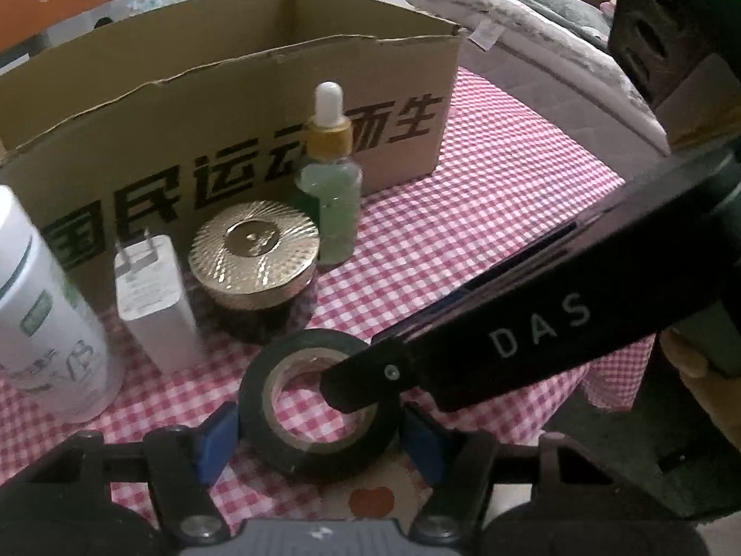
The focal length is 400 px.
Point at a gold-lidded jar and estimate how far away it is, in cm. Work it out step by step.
Position in the image: (252, 256)
Edge pixels: (211, 297), (318, 238)
Size in pixels = √((318 - 211)² + (297 - 238)²) = 122 px
Real size ≈ 5.2 cm
Depth = focal length · real size / size in pixels = 400 · 5.2 / 122 = 17.0 cm
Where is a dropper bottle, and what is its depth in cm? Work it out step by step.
Position in the image: (330, 181)
Edge pixels: (298, 173), (361, 173)
Size in pixels = 361 - 298 = 63 px
Real size ≈ 2.9 cm
Depth = focal length · real size / size in pixels = 400 · 2.9 / 63 = 18.4 cm
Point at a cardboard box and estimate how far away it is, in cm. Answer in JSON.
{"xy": [162, 117], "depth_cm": 14.2}
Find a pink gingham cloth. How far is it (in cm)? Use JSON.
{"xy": [508, 178], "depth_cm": 26.7}
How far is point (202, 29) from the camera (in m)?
0.282
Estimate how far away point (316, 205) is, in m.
0.185
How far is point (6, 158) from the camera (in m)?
0.112
